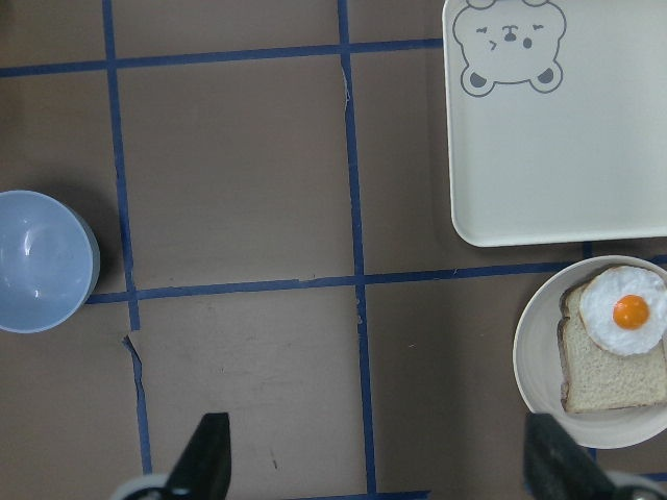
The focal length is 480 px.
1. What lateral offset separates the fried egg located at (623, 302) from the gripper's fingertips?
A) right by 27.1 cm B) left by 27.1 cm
A
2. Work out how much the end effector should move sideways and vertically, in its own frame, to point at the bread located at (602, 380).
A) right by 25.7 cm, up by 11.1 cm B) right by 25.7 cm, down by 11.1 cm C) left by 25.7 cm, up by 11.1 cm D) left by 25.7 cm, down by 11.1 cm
B
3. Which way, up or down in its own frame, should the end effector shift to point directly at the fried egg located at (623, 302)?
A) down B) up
A
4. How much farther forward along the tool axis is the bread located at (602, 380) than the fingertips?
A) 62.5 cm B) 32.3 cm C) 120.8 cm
B
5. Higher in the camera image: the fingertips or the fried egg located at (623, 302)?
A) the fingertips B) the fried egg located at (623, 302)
B
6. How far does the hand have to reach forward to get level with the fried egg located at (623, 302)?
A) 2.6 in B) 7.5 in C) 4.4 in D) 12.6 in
D
